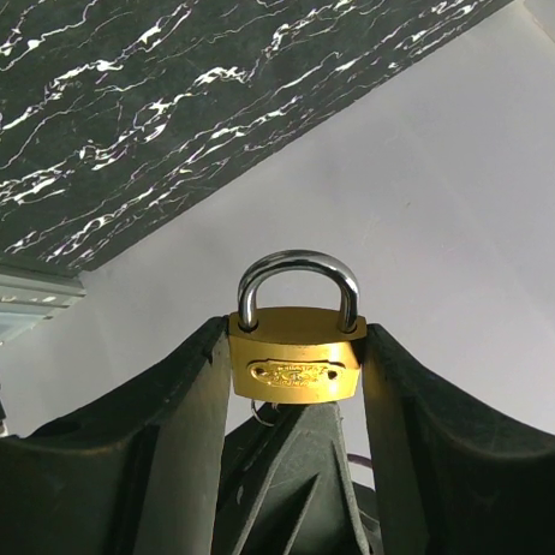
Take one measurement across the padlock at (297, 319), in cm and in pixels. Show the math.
Physical span ≈ 4.3 cm
Opposite edges: (297, 250), (297, 403)
Apparent span = 403 - 250 = 153 px
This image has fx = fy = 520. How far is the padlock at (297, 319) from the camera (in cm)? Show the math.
Distance from the camera = focal length · physical span / apparent span = 520 · 4.3 / 153 = 14.6 cm
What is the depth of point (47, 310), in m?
0.707
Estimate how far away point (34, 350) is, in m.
0.723
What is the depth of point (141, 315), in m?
0.713
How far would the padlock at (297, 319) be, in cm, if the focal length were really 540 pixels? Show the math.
Distance from the camera = focal length · physical span / apparent span = 540 · 4.3 / 153 = 15.2 cm
